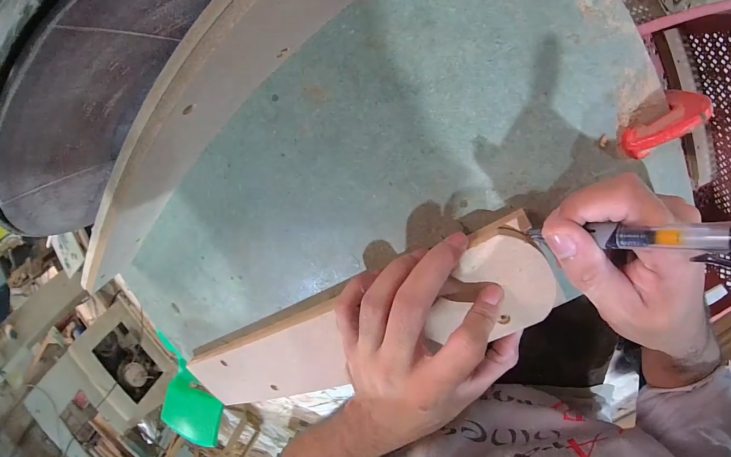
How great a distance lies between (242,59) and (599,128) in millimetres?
197

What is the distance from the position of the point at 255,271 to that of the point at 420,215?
0.129 metres

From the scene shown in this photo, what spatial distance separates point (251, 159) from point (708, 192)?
41.34 inches

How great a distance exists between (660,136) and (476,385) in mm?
174

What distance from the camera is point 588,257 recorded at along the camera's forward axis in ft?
0.365

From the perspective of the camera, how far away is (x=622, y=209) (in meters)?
0.098

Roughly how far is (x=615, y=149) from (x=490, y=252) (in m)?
0.088

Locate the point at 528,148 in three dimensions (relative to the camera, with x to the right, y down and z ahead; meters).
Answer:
(0.081, -0.040, 0.150)

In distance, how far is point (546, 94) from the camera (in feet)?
0.444

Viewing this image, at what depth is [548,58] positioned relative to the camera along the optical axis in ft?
0.419

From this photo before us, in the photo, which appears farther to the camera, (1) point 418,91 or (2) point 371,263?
(2) point 371,263

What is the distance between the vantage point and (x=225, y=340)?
0.289 meters

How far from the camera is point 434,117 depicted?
157 millimetres

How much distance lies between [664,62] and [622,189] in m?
0.768

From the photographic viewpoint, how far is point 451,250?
160mm

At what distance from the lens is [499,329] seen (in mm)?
182

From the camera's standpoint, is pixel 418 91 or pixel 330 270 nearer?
pixel 418 91

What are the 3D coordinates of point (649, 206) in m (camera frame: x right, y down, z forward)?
(0.103, -0.007, 0.090)

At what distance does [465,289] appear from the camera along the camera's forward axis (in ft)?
0.576

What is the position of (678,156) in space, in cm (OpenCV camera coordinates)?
(17.2, -3.9, 12.2)
